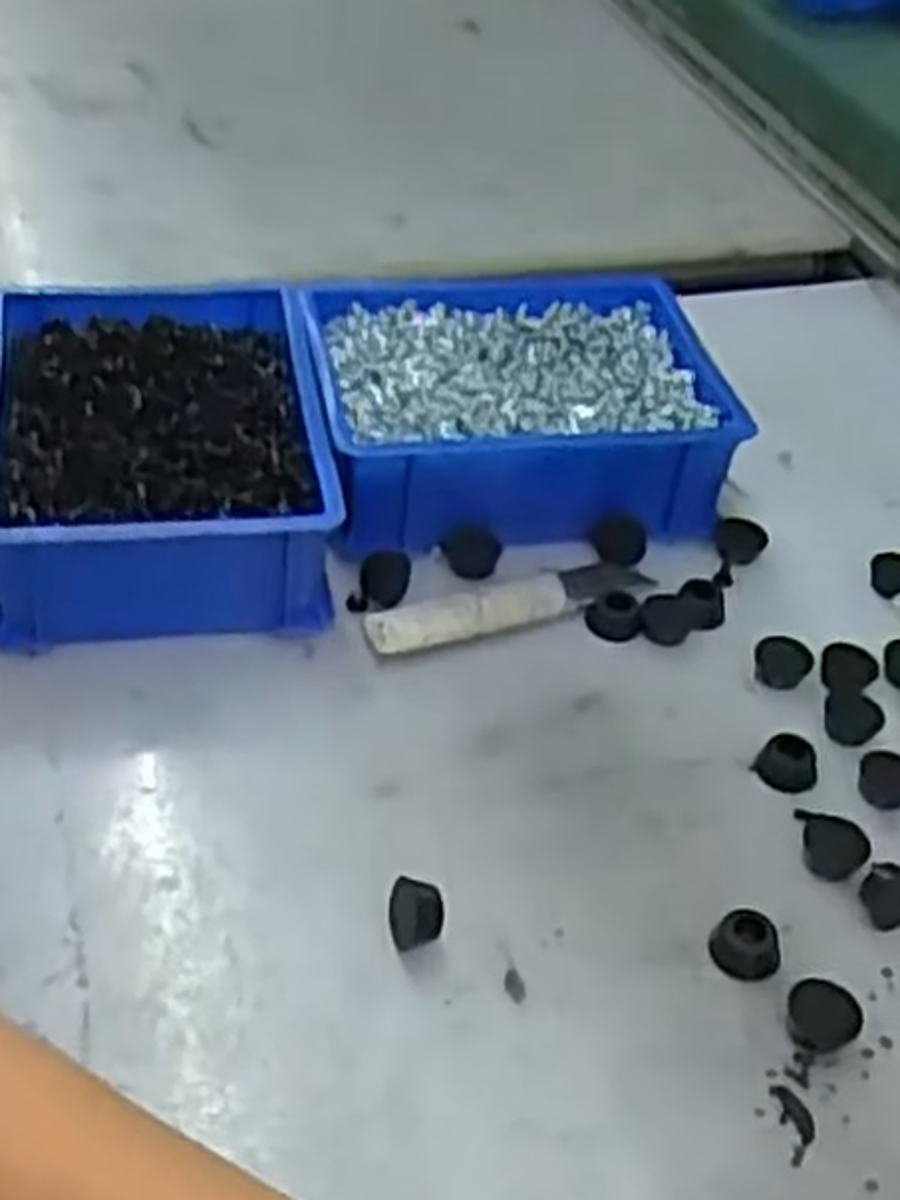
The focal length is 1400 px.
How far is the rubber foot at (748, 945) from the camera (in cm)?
49.1
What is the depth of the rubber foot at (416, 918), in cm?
48.5
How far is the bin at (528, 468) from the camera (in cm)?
67.9
